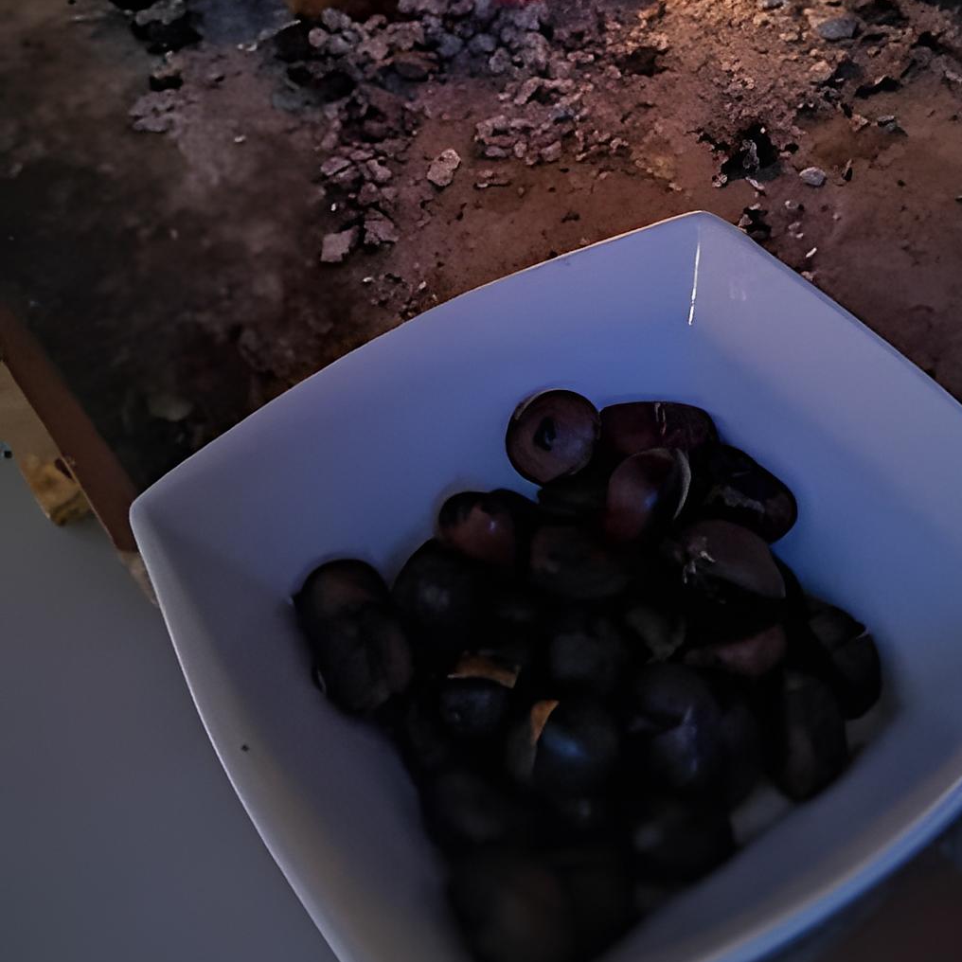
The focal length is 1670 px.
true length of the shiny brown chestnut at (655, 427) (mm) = 31
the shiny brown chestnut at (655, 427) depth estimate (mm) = 456
